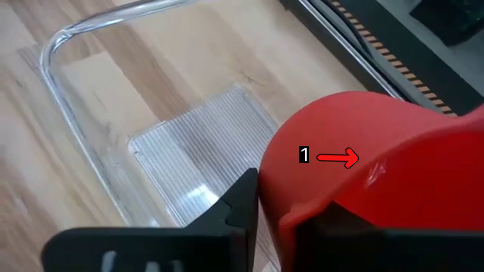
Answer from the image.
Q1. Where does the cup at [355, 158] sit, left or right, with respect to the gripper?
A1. It's right for the cup at [355, 158].

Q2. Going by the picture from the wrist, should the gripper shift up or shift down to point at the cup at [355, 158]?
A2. Should be up.

